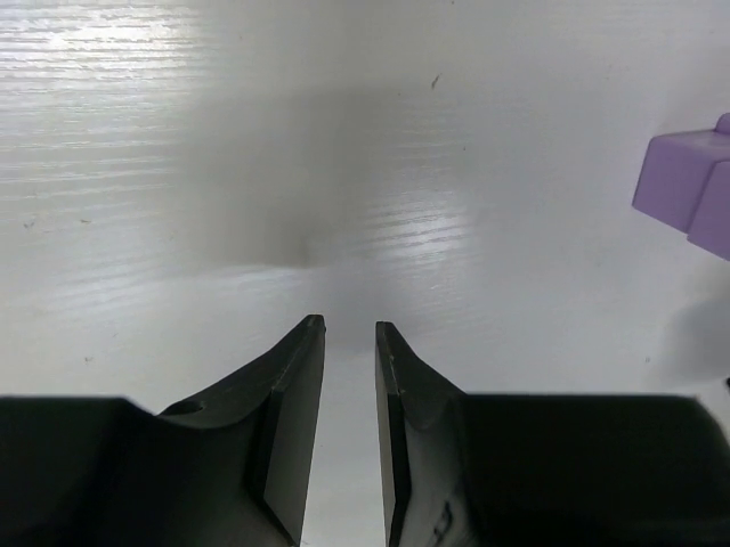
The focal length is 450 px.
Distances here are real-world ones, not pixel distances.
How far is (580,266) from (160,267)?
0.173 m

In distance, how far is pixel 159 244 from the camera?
5.85 inches

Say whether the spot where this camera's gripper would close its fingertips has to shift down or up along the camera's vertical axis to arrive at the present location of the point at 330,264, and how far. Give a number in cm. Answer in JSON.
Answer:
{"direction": "up", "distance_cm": 2.1}

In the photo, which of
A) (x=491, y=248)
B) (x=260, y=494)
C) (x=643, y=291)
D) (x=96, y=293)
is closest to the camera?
(x=260, y=494)

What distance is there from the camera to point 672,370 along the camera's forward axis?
0.850ft

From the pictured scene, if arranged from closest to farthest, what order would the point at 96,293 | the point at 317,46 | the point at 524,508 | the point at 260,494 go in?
1. the point at 524,508
2. the point at 260,494
3. the point at 317,46
4. the point at 96,293

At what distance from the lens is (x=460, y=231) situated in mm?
175

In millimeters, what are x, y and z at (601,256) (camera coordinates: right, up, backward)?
(106, 9, -200)

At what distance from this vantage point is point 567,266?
198 millimetres

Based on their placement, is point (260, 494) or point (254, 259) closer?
point (260, 494)

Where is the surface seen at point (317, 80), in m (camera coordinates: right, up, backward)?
(-0.014, 0.060, -0.136)

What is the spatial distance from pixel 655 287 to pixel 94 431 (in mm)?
248

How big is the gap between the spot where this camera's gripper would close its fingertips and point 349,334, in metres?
0.039

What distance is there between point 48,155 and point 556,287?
7.76 inches

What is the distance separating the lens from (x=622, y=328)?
0.229 m

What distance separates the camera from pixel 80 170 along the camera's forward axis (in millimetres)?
132

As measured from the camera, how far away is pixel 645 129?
172 mm

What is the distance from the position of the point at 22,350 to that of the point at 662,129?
0.827 ft

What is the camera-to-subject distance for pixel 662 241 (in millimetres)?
204

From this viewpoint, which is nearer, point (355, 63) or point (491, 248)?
point (355, 63)

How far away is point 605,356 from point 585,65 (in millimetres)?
151

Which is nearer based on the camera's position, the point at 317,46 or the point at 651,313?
the point at 317,46

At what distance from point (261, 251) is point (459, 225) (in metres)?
0.075

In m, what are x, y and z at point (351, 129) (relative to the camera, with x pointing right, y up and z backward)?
(-0.004, 0.048, -0.145)

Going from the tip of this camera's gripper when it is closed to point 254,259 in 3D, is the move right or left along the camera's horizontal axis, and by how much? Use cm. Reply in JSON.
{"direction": "left", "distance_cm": 3.3}

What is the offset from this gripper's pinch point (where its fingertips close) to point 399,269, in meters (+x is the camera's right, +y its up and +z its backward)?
(0.020, 0.020, -0.028)

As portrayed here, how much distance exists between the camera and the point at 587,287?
208 mm
